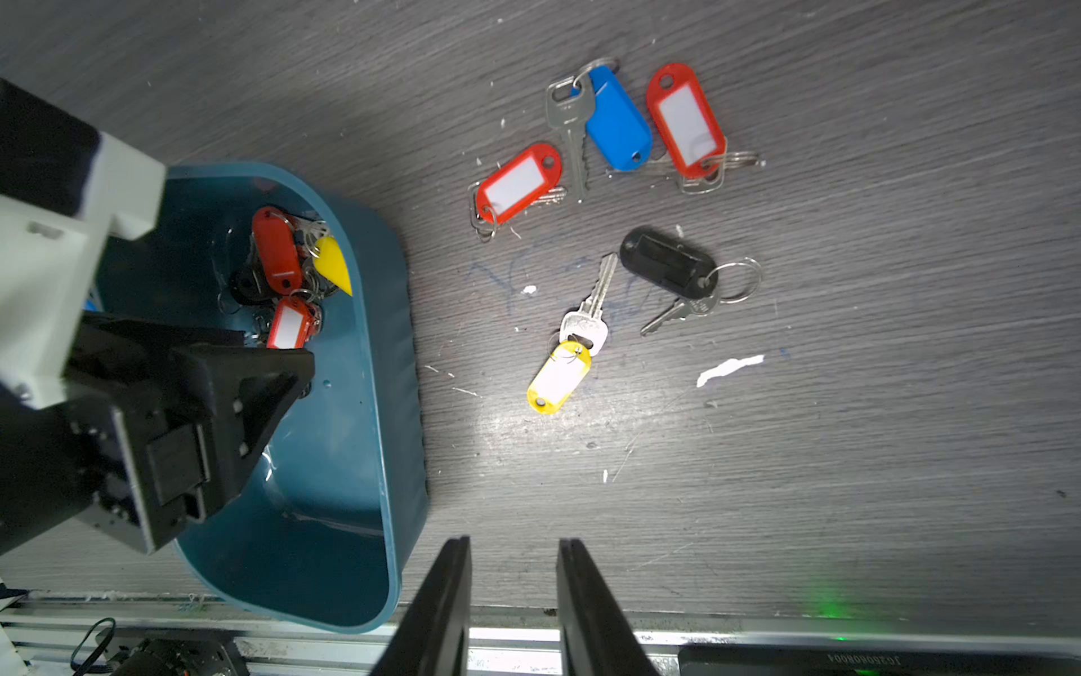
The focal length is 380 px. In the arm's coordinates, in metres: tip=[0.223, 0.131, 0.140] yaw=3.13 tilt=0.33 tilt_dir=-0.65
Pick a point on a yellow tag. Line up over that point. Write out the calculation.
Yellow tag: at (564, 369)
Where the gripper would land: (588, 374)
Error right in the image: about -0.013 m
Error up in the image: about 0.002 m
Image right, in the arm's axes = (cos(yaw), sin(yaw)) = (cos(3.13), sin(3.13)) = (-1.000, 0.012)
Image up, in the arm's axes = (-sin(yaw), cos(yaw)) = (-0.012, -1.000)
Move = error right * image right + error up * image up = -0.013 * (-1.000, 0.012) + 0.002 * (-0.012, -1.000) = (0.013, -0.002) m
New position = tip + move = (0.223, 0.131) + (0.013, -0.002) = (0.236, 0.129) m
Distance to move = sqrt(0.013^2 + (-0.002)^2) = 0.013 m
Already lined up (within 0.02 m)? 0.013 < 0.02, so yes
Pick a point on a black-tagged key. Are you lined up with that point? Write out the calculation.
Black-tagged key: at (670, 263)
Where the gripper would land: (588, 374)
Error right in the image: about 0.037 m
Error up in the image: about 0.058 m
Image right, in the arm's axes = (cos(yaw), sin(yaw)) = (cos(3.13), sin(3.13)) = (-1.000, 0.012)
Image up, in the arm's axes = (-sin(yaw), cos(yaw)) = (-0.012, -1.000)
Move = error right * image right + error up * image up = 0.037 * (-1.000, 0.012) + 0.058 * (-0.012, -1.000) = (-0.038, -0.058) m
New position = tip + move = (0.223, 0.131) + (-0.038, -0.058) = (0.185, 0.073) m
Distance to move = sqrt((-0.038)^2 + (-0.058)^2) = 0.069 m
Lined up (within 0.02 m)? 0.069 >= 0.02, so no
